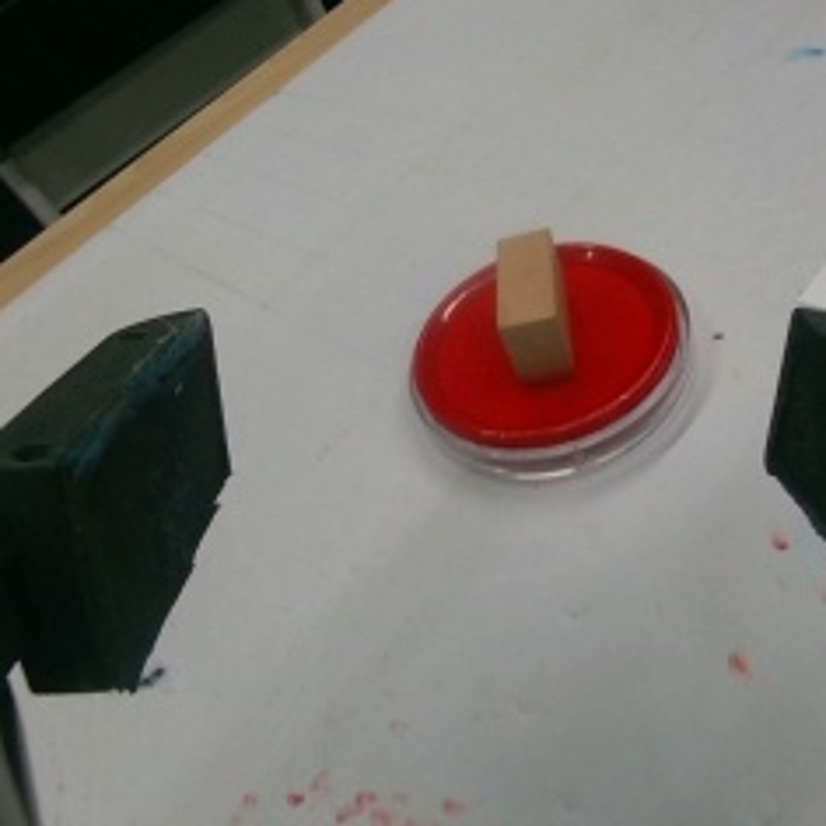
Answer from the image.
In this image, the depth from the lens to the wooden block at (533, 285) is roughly 7.6 inches.
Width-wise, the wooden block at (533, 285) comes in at 0.6 inches.
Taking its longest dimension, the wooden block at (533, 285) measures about 1.6 inches.
